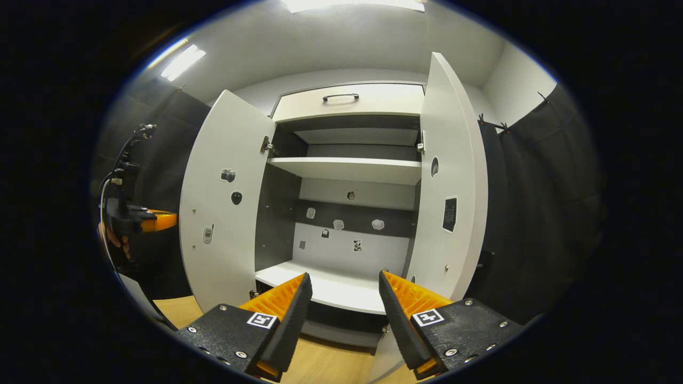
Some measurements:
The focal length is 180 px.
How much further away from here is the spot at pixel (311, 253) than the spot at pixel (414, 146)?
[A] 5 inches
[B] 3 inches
[A]
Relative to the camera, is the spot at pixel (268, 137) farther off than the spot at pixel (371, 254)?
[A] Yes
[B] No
[B]
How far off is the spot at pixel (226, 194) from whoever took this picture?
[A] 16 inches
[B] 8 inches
[A]
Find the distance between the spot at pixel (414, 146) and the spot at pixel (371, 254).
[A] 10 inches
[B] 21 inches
[B]
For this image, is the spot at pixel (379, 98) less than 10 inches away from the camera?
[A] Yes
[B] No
[B]
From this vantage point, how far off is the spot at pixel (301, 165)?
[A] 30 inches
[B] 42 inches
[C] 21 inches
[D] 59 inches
[C]
